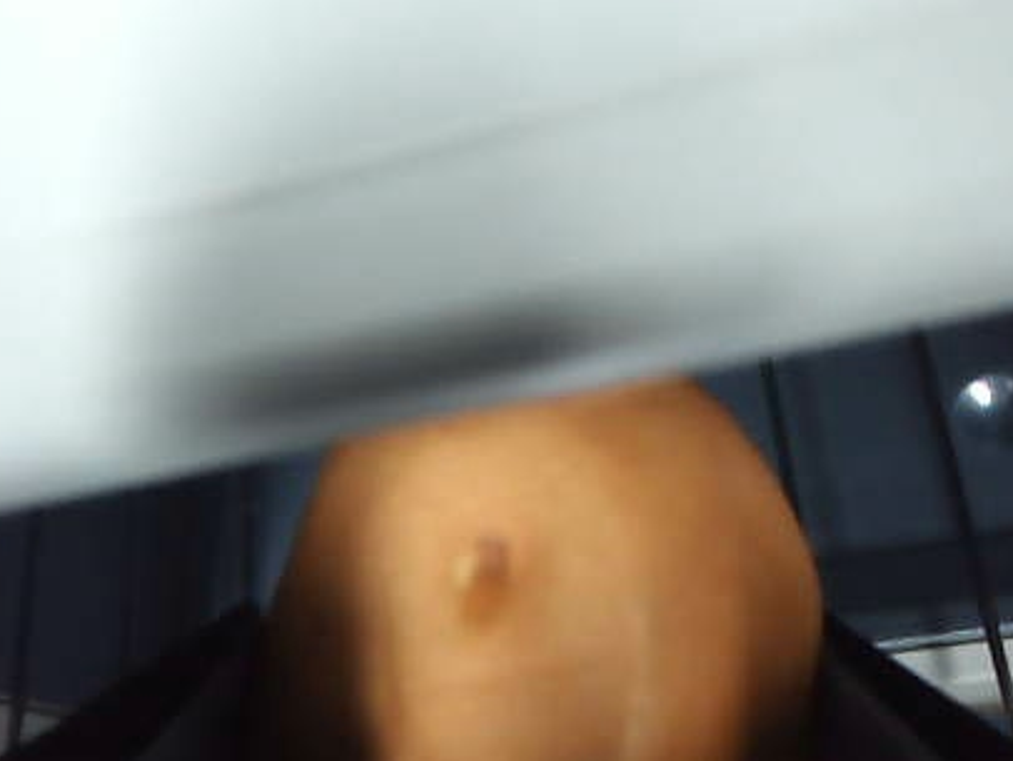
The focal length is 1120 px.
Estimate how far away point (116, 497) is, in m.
0.207
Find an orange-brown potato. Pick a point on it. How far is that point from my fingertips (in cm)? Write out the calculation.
Where the fingertips would meet: pixel (537, 630), depth ≈ 13.4 cm
Orange-brown potato: pixel (532, 704), depth ≈ 9.7 cm
Forward = object depth − fingertip depth = 9.7 − 13.4 = -3.7 cm
Right of the fingertips ≈ 0.0 cm
Down from the fingertips ≈ -0.1 cm
Distance = √(forward² + right² + down²) = √((-3.7)² + 0.0² + (-0.1)²) = 3.7 cm
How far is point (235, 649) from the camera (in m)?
0.113
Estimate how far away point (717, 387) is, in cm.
22.3
